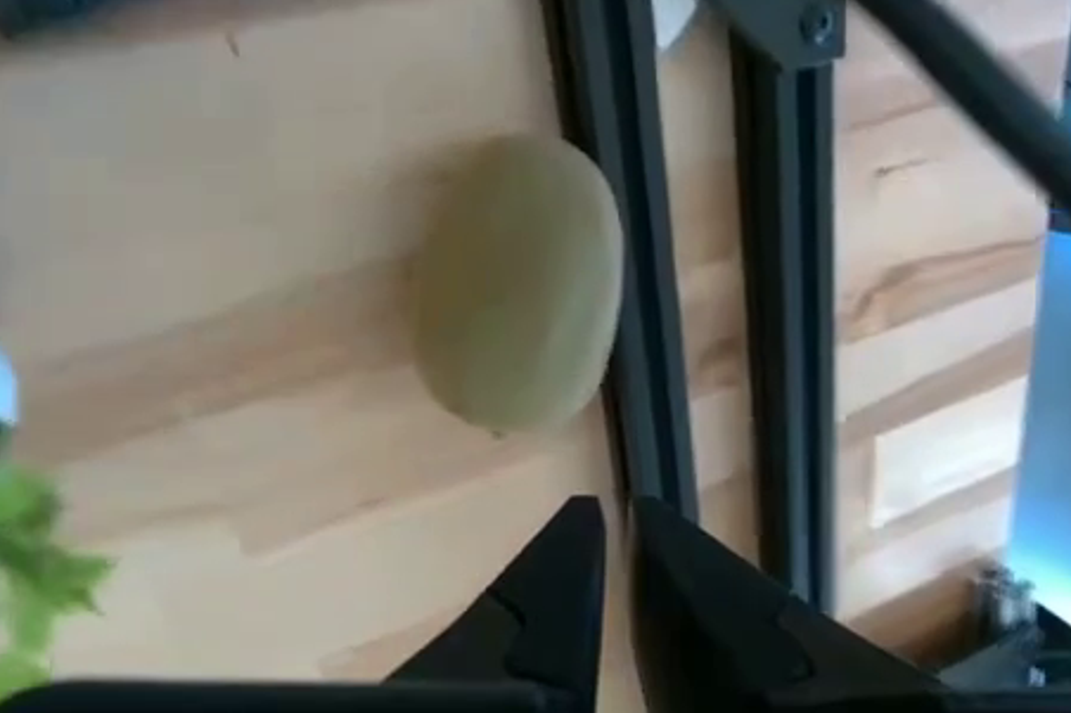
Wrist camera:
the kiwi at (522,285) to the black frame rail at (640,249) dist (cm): 5
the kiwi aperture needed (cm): 6
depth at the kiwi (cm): 19
